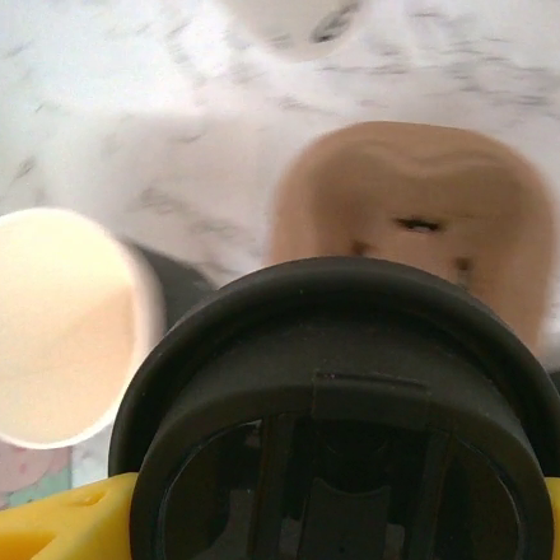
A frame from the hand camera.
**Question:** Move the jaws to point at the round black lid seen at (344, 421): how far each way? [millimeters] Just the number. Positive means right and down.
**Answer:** +1, -25

